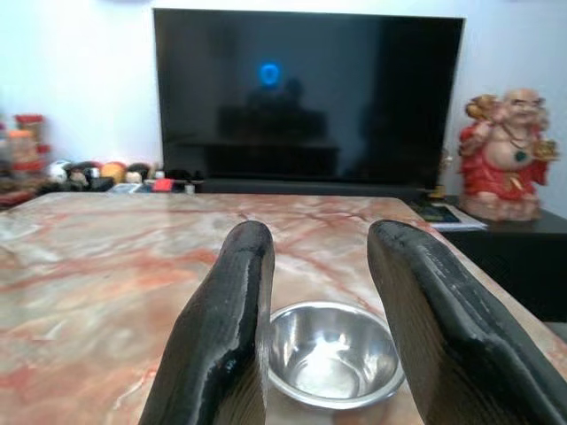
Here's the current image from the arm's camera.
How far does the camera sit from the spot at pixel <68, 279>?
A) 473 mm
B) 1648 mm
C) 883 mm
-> A) 473 mm
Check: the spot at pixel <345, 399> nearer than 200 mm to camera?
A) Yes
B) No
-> B) No
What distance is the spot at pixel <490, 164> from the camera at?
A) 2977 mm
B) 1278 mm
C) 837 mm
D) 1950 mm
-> B) 1278 mm
